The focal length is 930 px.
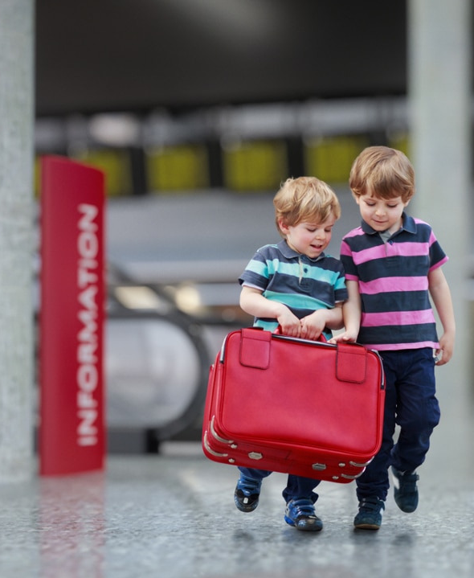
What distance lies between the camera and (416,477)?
320 cm

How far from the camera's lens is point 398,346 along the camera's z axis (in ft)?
9.92

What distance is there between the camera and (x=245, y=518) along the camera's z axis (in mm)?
3395

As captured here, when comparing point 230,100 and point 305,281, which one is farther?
point 230,100

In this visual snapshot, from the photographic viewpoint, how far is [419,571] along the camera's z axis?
2.50m

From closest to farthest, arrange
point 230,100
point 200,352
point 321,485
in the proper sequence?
point 321,485
point 200,352
point 230,100

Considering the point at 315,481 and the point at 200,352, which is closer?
the point at 315,481

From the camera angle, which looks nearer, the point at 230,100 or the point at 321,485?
the point at 321,485

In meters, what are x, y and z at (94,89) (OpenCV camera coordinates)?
(-2.09, -2.92, 13.68)

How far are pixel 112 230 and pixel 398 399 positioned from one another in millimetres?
13219

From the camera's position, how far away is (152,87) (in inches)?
537

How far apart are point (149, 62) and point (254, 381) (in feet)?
33.6

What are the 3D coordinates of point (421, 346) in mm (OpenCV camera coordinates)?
(603, 187, 3023)

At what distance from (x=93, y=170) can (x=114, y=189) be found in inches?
421

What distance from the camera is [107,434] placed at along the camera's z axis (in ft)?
19.8

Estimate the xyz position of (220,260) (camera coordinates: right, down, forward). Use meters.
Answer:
(-0.27, -0.47, 15.52)

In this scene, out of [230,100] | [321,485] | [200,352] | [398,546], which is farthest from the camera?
[230,100]

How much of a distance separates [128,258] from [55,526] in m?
12.9

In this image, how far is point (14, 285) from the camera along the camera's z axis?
463cm

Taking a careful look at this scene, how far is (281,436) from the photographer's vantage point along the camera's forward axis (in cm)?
281

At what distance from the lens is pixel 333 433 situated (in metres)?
2.84

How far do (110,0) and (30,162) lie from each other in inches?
241

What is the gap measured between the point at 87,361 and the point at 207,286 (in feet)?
33.3
